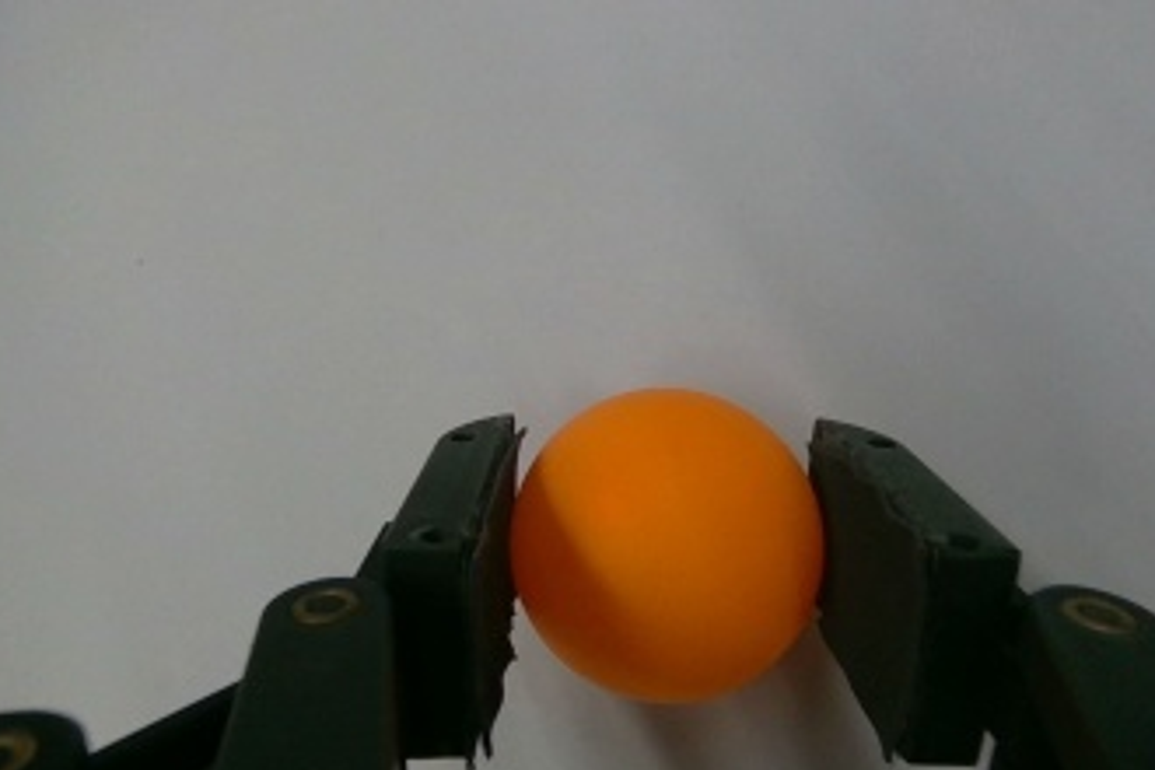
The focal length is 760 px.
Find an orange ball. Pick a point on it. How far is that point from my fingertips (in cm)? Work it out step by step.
Where the fingertips would meet: at (647, 464), depth: about 11.2 cm
Orange ball: at (666, 554), depth: about 7.6 cm
Ahead = object depth - fingertip depth = 7.6 - 11.2 = -3.6 cm
Right of the fingertips: about -0.1 cm
Down from the fingertips: about 0.7 cm
Straight-line distance = sqrt(ahead^2 + right^2 + down^2) = sqrt((-3.6)^2 + (-0.1)^2 + 0.7^2) = 3.7 cm
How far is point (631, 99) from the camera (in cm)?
15.2
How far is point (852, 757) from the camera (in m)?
0.111
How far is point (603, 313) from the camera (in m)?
0.139
